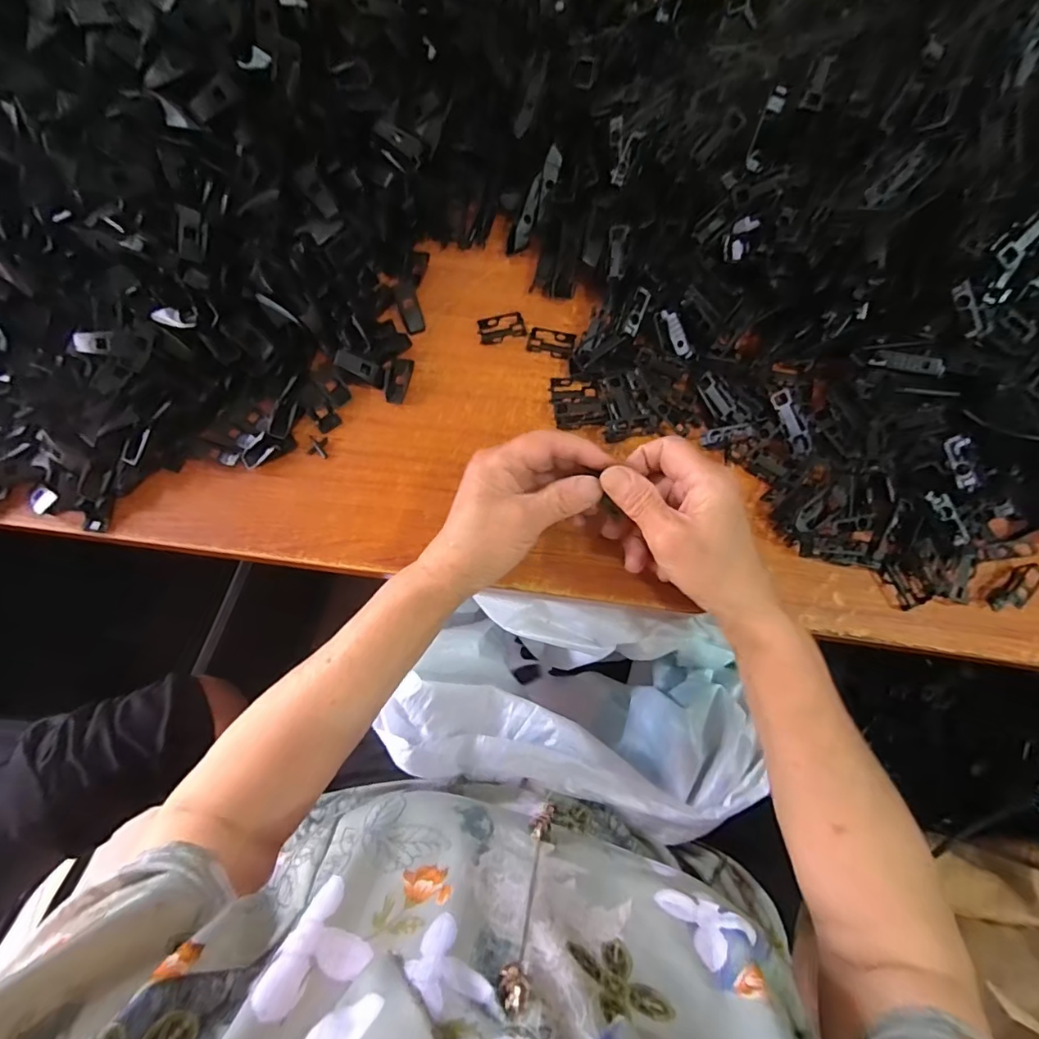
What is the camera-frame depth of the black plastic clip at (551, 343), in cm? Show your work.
Opposite edges: (526, 338), (574, 348)
Real size across the line of sight ~ 4.0 cm
Apparent size = sqrt((574 - 526)**2 + (348 - 338)**2) = 49 px
Focal length ~ 520 px
Distance = focal length * real size / apparent size = 520 * 4.0 / 49 = 42.4 cm
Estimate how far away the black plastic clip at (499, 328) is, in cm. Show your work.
Opposite edges: (478, 334), (525, 322)
Real size across the line of sight ~ 4.1 cm
Apparent size = sqrt((525 - 478)**2 + (334 - 322)**2) = 49 px
Distance = focal length * real size / apparent size = 520 * 4.1 / 49 = 43.5 cm
